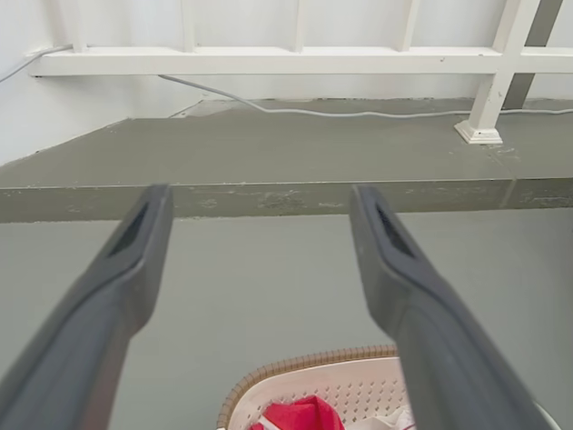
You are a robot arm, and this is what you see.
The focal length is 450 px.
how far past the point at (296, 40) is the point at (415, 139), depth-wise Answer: 16.9 cm
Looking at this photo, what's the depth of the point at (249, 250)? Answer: 76.3 cm
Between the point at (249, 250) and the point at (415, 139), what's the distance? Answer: 43.1 cm
